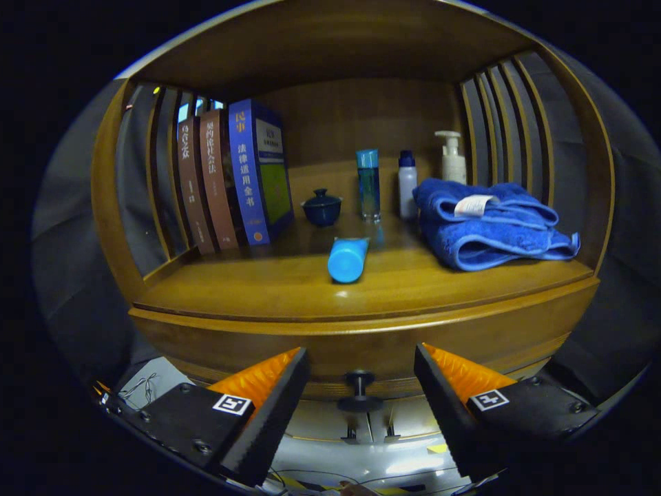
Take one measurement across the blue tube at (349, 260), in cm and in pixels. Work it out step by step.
True span ≈ 2.9 cm
Endpoints: (329, 256), (363, 263)
Span in the image = √((363 − 329)² + (263 − 256)²) = 35 px
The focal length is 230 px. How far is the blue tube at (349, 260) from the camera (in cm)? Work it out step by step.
Distance = focal length × true span / span in the image = 230 × 2.9 / 35 = 19.1 cm
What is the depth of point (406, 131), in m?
0.391
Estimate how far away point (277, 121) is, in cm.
34.3
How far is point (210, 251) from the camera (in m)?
0.304
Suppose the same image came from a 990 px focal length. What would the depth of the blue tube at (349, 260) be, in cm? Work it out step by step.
Distance = focal length × true span / span in the image = 990 × 2.9 / 35 = 82.0 cm
